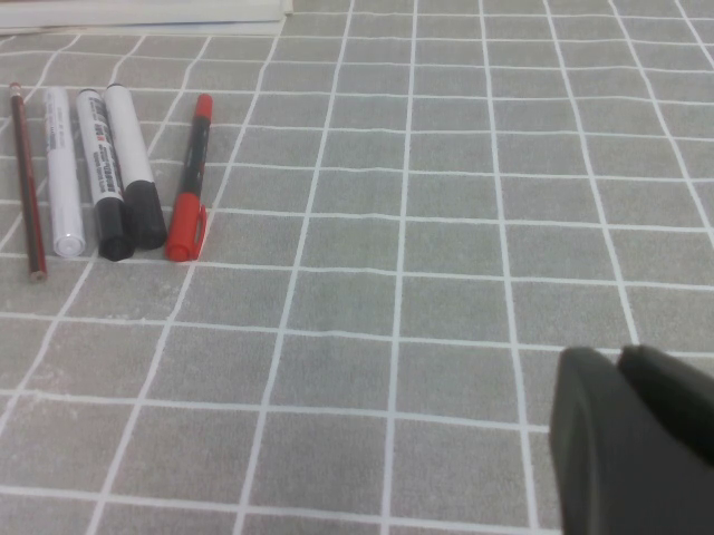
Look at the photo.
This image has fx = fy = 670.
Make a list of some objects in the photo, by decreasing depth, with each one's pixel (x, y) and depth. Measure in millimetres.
- whiteboard marker: [141, 194], 330 mm
- whiteboard marker: [67, 223], 317 mm
- red and black pen: [187, 227], 316 mm
- whiteboard marker: [116, 243], 312 mm
- brown pencil: [37, 268], 306 mm

